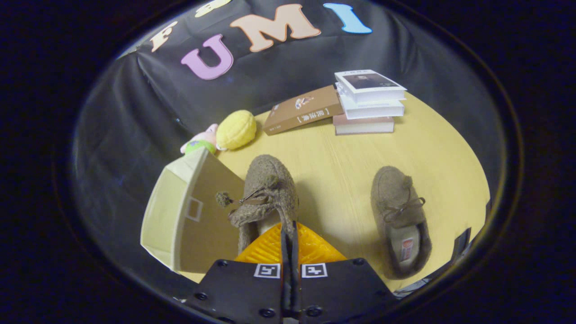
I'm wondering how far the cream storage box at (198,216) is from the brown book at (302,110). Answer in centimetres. 42.0
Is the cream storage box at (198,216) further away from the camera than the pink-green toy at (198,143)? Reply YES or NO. NO
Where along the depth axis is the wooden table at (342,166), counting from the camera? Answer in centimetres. 32.9
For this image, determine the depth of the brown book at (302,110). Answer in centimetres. 42.7
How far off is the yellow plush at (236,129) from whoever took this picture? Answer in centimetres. 45.9
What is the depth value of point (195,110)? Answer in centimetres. 72.4
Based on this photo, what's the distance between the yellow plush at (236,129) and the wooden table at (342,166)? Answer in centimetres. 36.1
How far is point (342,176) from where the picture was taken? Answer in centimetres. 31.5
